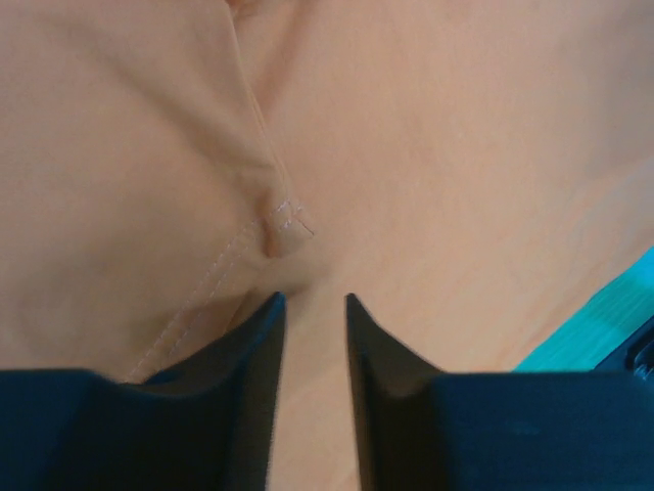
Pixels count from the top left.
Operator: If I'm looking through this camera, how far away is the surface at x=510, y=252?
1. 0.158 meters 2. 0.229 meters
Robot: 2. 0.229 meters
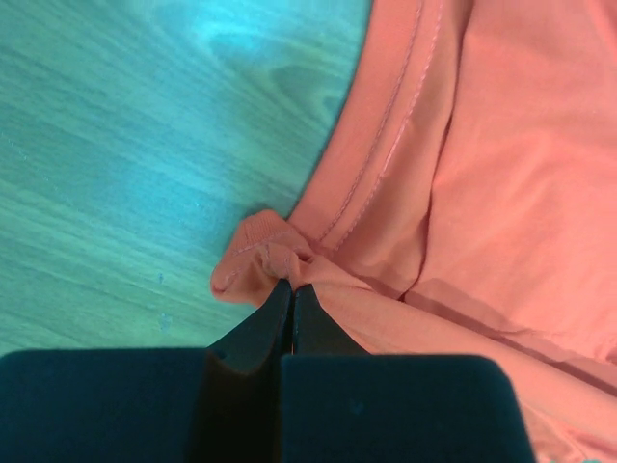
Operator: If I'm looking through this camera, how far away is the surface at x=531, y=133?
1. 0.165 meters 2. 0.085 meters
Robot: 1. 0.165 meters
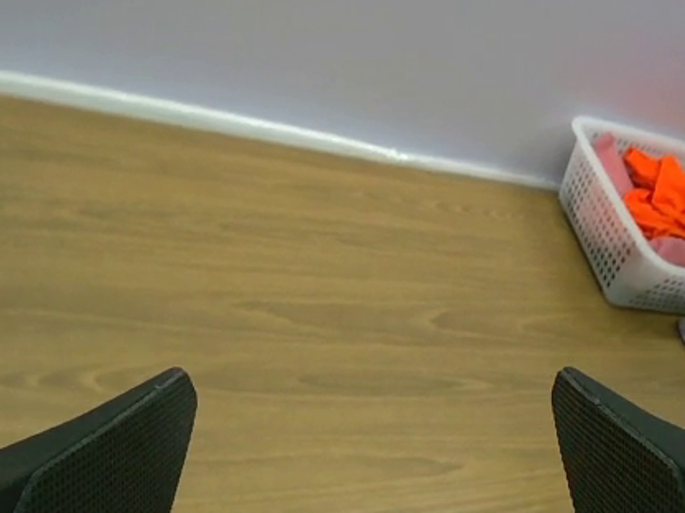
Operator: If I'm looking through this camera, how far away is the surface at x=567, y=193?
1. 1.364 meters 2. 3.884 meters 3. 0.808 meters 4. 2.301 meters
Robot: 3. 0.808 meters
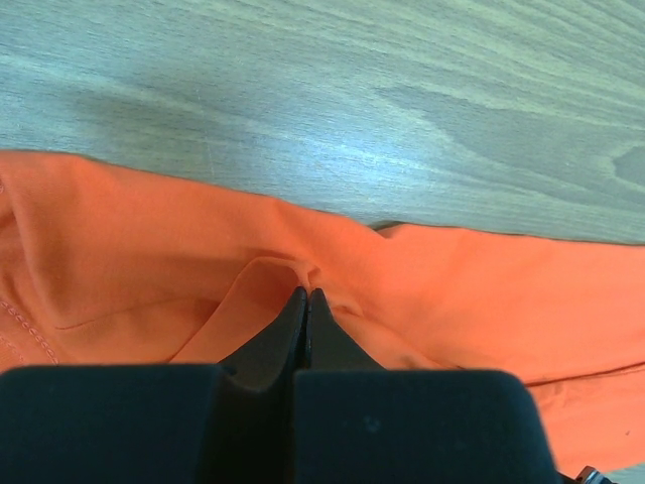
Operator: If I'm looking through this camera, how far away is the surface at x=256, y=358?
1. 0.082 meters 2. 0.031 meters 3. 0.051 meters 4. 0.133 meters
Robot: 1. 0.082 meters
